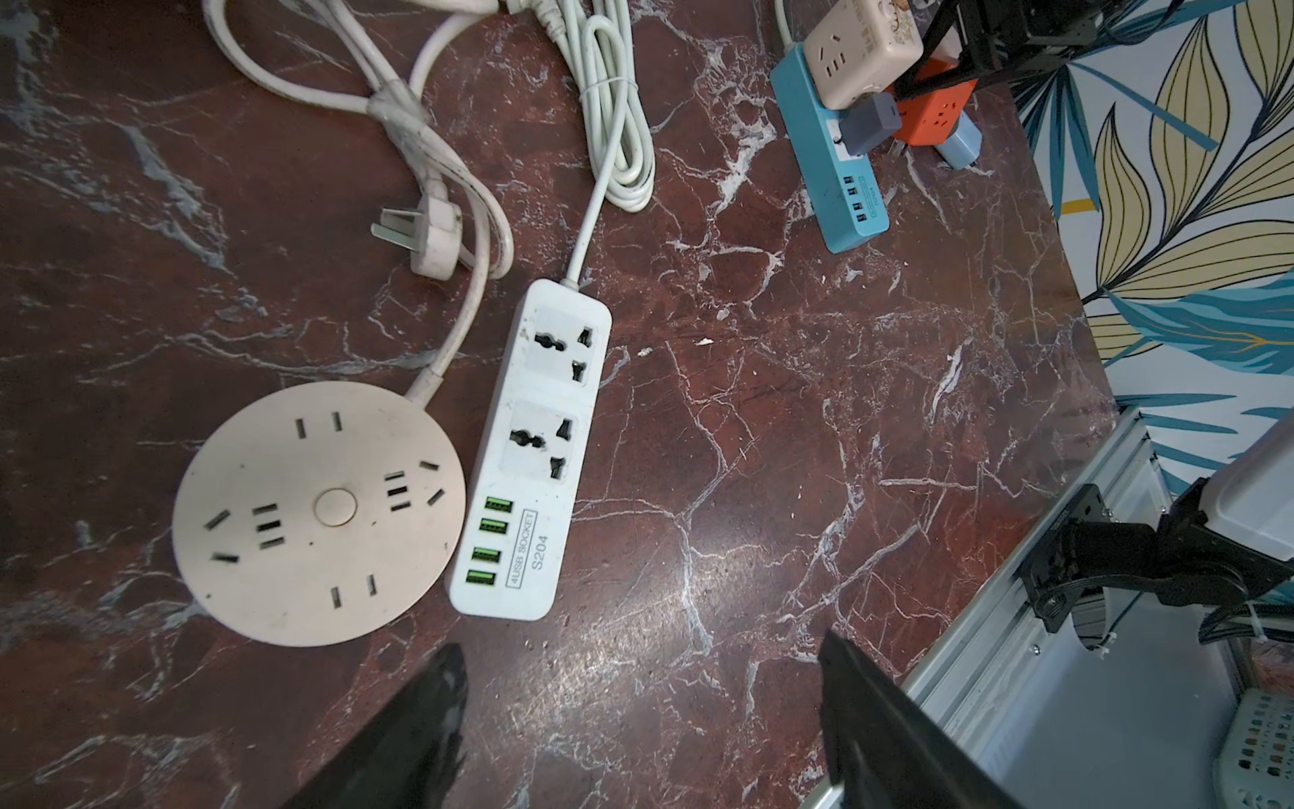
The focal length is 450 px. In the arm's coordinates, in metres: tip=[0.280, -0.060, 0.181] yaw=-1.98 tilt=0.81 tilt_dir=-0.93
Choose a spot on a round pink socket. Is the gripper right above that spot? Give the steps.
Round pink socket: pixel (319, 514)
Going straight down, the gripper lands at: (511, 575)
Offset right in the picture ≈ -0.079 m
Offset up in the picture ≈ 0.026 m
Picture right, in the arm's axes = (cos(yaw), sin(yaw)) = (cos(-1.98), sin(-1.98)) = (-0.398, -0.917)
Picture up, in the arm's axes = (-sin(yaw), cos(yaw)) = (0.917, -0.398)
Move = offset right × picture right + offset up × picture up = -0.079 × (-0.398, -0.917) + 0.026 × (0.917, -0.398) = (0.055, 0.062) m
Target = tip + move = (0.280, -0.060) + (0.055, 0.062) = (0.335, 0.002) m
Distance to move = √(0.055² + 0.062²) = 0.083 m
Lined up (within 0.02 m)? 0.083 ≥ 0.02, so no
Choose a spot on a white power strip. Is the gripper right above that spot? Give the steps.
White power strip: pixel (536, 447)
Going straight down, the gripper lands at: (511, 575)
Offset right in the picture ≈ 0.008 m
Offset up in the picture ≈ 0.057 m
Picture right, in the arm's axes = (cos(yaw), sin(yaw)) = (cos(-1.98), sin(-1.98)) = (-0.398, -0.917)
Picture up, in the arm's axes = (-sin(yaw), cos(yaw)) = (0.917, -0.398)
Move = offset right × picture right + offset up × picture up = 0.008 × (-0.398, -0.917) + 0.057 × (0.917, -0.398) = (0.049, -0.030) m
Target = tip + move = (0.280, -0.060) + (0.049, -0.030) = (0.329, -0.090) m
Distance to move = √(0.049² + (-0.030)²) = 0.057 m
Lined up (within 0.02 m)? 0.057 ≥ 0.02, so no
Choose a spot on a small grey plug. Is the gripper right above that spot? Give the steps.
Small grey plug: pixel (869, 122)
Going straight down, the gripper lands at: (511, 575)
Offset right in the picture ≈ 0.253 m
Offset up in the picture ≈ 0.310 m
Picture right, in the arm's axes = (cos(yaw), sin(yaw)) = (cos(-1.98), sin(-1.98)) = (-0.398, -0.917)
Picture up, in the arm's axes = (-sin(yaw), cos(yaw)) = (0.917, -0.398)
Move = offset right × picture right + offset up × picture up = 0.253 × (-0.398, -0.917) + 0.310 × (0.917, -0.398) = (0.184, -0.355) m
Target = tip + move = (0.280, -0.060) + (0.184, -0.355) = (0.464, -0.415) m
Distance to move = √(0.184² + (-0.355)²) = 0.400 m
Lined up (within 0.02 m)? 0.400 ≥ 0.02, so no
